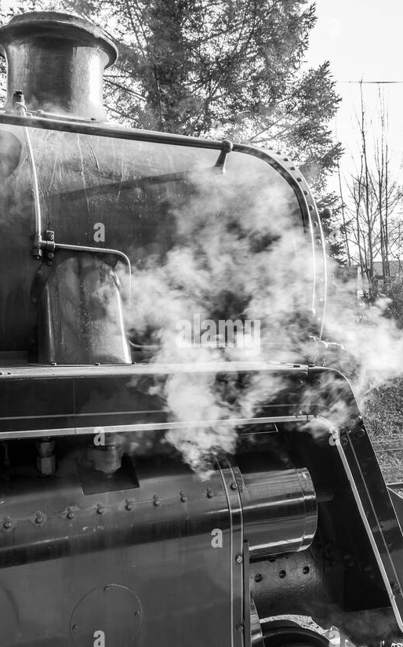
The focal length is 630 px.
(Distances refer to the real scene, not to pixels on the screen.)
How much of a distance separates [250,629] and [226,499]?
1.61 ft

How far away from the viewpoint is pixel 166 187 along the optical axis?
2743 millimetres

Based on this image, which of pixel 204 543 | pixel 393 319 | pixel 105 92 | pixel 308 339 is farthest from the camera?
pixel 393 319

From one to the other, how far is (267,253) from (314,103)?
369 inches

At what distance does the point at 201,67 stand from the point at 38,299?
9.23 meters

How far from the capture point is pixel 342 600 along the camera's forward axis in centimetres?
280

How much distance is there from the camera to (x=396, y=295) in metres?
14.6

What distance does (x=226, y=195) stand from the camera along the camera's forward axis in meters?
2.83

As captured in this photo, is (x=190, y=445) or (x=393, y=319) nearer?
(x=190, y=445)

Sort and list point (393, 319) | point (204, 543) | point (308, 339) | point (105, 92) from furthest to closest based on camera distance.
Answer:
1. point (393, 319)
2. point (105, 92)
3. point (308, 339)
4. point (204, 543)

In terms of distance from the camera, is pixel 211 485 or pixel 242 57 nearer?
pixel 211 485

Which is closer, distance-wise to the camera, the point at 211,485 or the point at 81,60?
the point at 211,485

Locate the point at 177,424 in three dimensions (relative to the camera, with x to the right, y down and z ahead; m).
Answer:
(-0.08, 0.32, 2.00)

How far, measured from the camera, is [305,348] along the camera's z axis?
2750 millimetres

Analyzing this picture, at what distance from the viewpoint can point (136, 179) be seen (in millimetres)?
2702

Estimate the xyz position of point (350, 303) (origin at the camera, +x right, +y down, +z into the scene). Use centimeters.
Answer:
(216, -28, 921)

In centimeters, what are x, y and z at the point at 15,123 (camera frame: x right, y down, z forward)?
(-74, -79, 262)

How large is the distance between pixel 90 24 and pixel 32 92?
0.47 m

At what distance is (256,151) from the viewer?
116 inches

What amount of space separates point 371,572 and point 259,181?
1752mm

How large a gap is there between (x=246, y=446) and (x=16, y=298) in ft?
3.47

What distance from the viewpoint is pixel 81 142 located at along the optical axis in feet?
8.87

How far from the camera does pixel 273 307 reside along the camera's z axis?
9.31 ft
